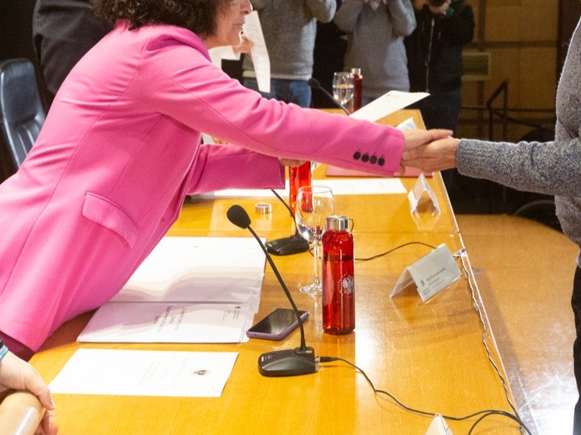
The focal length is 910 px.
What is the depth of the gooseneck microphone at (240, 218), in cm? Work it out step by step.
Opposite edges: (241, 206), (277, 376)
Physical span across the view ~ 26.1 cm
Apparent span = sqrt((277 - 241)**2 + (376 - 206)**2) = 174 px
Depth = focal length * physical span / apparent span = 910 * 26.1 / 174 = 136.5 cm
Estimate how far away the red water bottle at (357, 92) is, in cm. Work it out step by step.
Opposite edges: (356, 67), (358, 110)
Physical span across the view ~ 16.6 cm
Apparent span = sqrt((358 - 356)**2 + (110 - 67)**2) = 43 px
Depth = focal length * physical span / apparent span = 910 * 16.6 / 43 = 351.3 cm
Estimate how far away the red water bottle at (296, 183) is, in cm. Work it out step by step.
Opposite edges: (293, 165), (293, 205)
Physical span across the view ~ 9.6 cm
Apparent span = 205 - 165 = 40 px
Depth = focal length * physical span / apparent span = 910 * 9.6 / 40 = 218.4 cm
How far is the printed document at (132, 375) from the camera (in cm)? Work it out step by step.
Opposite edges: (60, 370), (230, 374)
Physical span across the view ~ 25.3 cm
Apparent span = sqrt((230 - 60)**2 + (374 - 370)**2) = 170 px
Depth = focal length * physical span / apparent span = 910 * 25.3 / 170 = 135.4 cm
